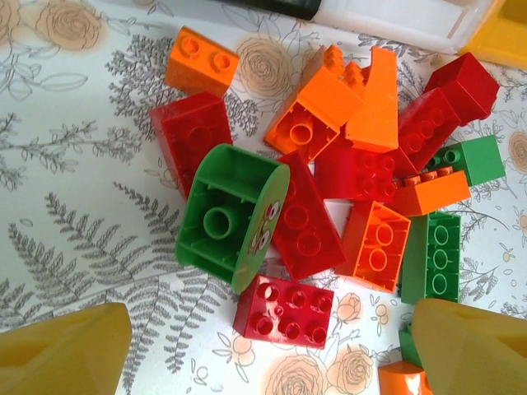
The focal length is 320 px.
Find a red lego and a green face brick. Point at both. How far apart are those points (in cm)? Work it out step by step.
Red lego: pixel (278, 310), depth ≈ 16.5 cm
Green face brick: pixel (239, 191), depth ≈ 13.1 cm
Gap in the image plane ≈ 6.3 cm
Depth gap = 16.5 - 13.1 = 3.4 cm
Straight-line distance = √(gap in the image plane² + depth gap²) = √(6.3² + 3.4²) = 7.2 cm
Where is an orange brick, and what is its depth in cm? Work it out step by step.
Pixel: (202, 66)
Edge pixels: (171, 53), (232, 80)
Apparent span = √((232 - 171)² + (80 - 53)²) = 67 px
True span ≈ 3.1 cm
Depth = focal length · true span / apparent span = 320 · 3.1 / 67 = 14.8 cm
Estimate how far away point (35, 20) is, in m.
0.16
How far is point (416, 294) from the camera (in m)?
0.20
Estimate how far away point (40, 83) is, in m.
0.15
